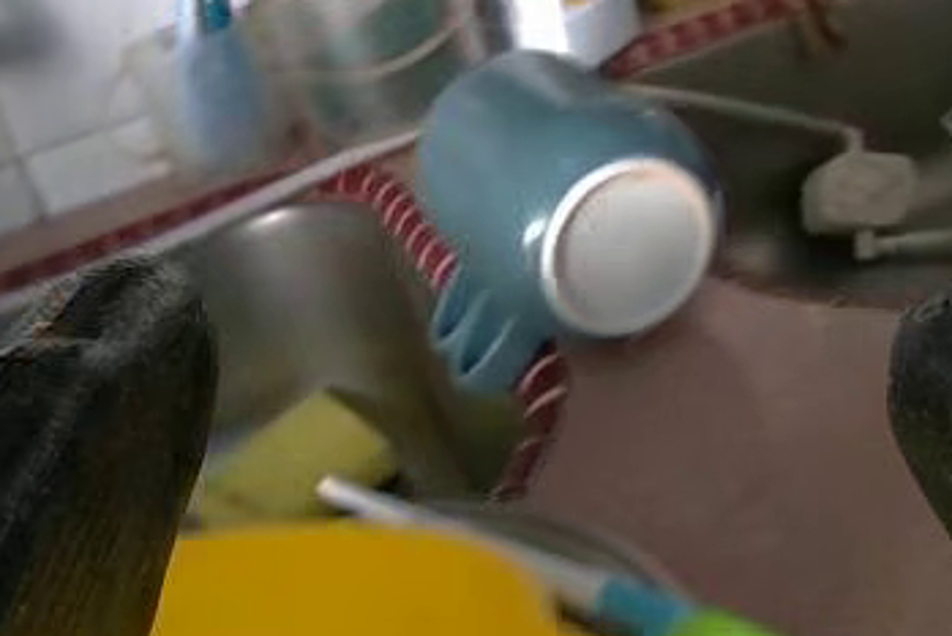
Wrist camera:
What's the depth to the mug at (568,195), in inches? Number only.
12.2
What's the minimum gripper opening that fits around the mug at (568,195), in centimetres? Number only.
8.4
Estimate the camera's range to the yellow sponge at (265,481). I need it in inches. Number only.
22.0
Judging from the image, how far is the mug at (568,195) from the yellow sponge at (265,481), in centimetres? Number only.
31.3
